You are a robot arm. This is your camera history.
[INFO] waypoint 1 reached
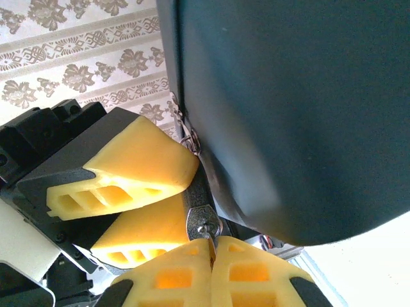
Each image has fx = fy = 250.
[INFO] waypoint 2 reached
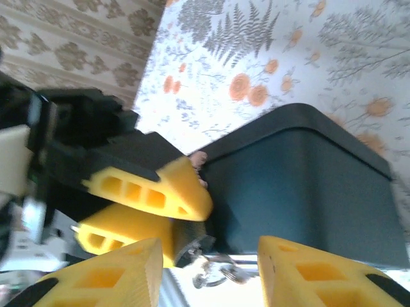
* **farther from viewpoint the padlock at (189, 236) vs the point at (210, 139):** point at (210, 139)
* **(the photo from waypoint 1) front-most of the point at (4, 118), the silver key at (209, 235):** silver key at (209, 235)
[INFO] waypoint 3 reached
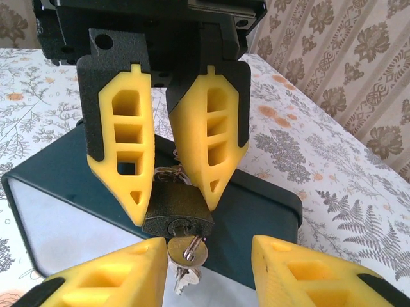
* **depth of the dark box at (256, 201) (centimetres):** 15.5
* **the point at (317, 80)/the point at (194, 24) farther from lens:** point at (317, 80)
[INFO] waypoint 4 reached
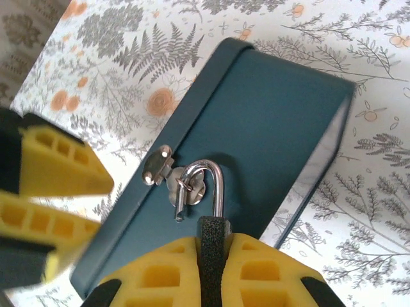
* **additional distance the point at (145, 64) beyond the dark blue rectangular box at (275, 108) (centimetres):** 24.0
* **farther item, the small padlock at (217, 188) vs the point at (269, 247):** small padlock at (217, 188)
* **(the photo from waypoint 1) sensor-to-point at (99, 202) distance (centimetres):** 10.4
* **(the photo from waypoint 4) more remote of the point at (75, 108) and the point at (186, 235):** point at (75, 108)
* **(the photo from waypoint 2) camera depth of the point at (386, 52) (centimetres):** 21.9
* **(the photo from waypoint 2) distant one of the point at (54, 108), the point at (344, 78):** point at (344, 78)
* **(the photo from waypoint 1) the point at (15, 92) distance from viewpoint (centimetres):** 57.1
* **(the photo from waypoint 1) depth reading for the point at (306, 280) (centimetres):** 6.1
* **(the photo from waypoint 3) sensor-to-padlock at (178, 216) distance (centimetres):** 10.5
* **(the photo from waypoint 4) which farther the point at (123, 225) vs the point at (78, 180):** point at (78, 180)
